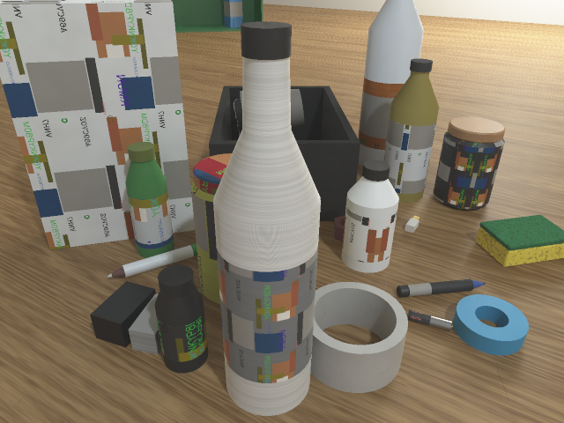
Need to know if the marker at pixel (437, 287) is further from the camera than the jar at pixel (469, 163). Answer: No
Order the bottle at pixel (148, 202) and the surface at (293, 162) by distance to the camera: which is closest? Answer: The surface at (293, 162)
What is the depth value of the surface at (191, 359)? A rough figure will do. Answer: 41 cm
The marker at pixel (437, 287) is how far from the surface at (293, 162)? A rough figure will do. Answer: 30 cm
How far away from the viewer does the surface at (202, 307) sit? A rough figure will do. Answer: 40 cm
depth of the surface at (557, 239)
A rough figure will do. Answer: 57 cm
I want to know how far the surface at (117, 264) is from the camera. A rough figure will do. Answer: 56 cm
